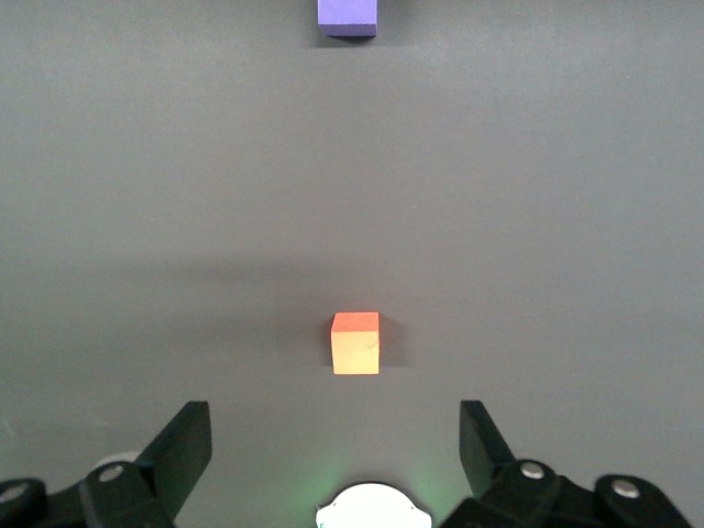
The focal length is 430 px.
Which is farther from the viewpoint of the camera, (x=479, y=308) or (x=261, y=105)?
(x=479, y=308)

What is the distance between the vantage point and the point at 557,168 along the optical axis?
52.4 cm

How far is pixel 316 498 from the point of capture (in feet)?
2.307

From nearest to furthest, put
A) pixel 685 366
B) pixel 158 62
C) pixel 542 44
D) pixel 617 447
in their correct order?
1. pixel 542 44
2. pixel 158 62
3. pixel 685 366
4. pixel 617 447

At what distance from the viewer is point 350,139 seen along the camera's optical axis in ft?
1.740

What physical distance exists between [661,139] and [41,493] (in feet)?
2.080

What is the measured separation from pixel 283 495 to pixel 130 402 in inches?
11.50

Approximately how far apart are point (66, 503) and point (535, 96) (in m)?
0.554

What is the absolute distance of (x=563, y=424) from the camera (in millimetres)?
629

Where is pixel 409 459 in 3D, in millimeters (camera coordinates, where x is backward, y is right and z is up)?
(-667, 86, -305)

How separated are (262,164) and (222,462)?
487 mm

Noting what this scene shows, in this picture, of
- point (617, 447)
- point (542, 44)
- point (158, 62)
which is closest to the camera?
point (542, 44)

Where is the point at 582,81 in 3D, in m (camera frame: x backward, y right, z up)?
(-0.493, 0.266, 0.215)

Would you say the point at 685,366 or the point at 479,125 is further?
the point at 685,366

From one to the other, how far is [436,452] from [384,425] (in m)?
0.094

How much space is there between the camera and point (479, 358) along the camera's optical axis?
0.607 meters

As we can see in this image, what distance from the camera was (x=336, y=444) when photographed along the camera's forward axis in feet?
2.191

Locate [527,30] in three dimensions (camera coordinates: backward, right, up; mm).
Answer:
(-482, 197, 269)

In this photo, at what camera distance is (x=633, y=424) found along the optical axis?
62.1 centimetres

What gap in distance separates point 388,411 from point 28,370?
1.874 feet

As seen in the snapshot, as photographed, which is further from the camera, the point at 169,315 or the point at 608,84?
the point at 169,315

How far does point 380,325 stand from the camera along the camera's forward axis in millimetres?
602

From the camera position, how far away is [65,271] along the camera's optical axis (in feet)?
2.006
